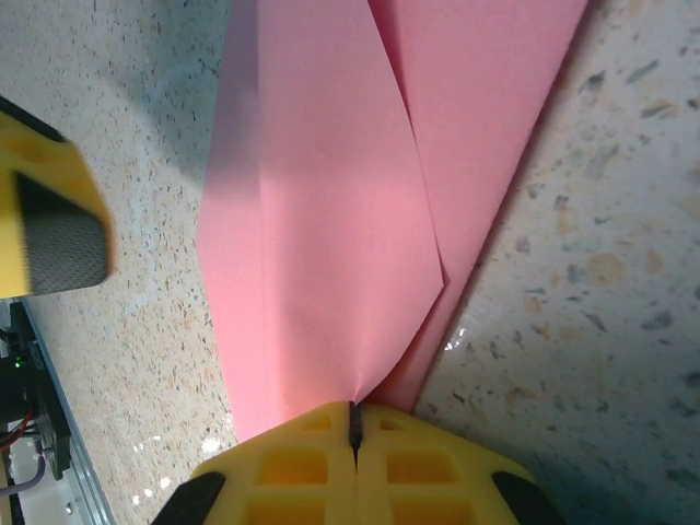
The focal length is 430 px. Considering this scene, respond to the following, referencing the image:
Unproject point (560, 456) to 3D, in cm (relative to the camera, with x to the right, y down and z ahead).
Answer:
(3.2, 2.9, 6.6)

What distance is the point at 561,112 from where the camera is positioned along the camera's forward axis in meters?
0.060

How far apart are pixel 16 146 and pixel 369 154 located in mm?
78

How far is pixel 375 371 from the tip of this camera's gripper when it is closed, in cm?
1.4

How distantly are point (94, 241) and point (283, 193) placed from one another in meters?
0.042

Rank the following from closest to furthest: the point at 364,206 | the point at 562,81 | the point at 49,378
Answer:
1. the point at 562,81
2. the point at 364,206
3. the point at 49,378

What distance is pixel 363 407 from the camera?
0.086 m

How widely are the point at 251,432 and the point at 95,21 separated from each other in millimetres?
192

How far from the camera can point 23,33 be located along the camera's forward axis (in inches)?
11.68

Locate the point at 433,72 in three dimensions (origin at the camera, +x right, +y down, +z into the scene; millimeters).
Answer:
(14, -32, 71)

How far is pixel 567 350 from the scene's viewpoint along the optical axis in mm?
63

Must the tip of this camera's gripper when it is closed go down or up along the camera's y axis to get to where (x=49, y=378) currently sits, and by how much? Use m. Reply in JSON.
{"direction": "down", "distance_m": 0.070}

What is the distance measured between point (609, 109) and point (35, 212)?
10.5 centimetres

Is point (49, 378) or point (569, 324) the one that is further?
point (49, 378)

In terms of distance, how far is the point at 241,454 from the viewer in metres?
0.068

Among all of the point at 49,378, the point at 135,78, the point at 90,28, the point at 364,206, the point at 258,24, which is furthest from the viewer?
the point at 49,378

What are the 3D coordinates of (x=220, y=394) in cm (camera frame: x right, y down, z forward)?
(-4.5, 4.4, 14.7)

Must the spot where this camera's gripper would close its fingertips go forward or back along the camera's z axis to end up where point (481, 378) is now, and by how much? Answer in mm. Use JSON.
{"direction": "back", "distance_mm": 19}

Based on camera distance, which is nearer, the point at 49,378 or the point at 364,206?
the point at 364,206

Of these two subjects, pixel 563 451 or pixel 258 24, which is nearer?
pixel 563 451

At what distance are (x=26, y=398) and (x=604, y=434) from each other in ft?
1.600

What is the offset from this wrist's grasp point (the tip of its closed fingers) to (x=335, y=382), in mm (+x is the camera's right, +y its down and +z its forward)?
(-5, -8, 4)

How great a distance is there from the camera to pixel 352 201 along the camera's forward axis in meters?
0.086

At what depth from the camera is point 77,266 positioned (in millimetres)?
92

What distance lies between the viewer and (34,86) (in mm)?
294

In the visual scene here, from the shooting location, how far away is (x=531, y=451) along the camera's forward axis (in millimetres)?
69

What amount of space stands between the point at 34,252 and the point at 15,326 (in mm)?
462
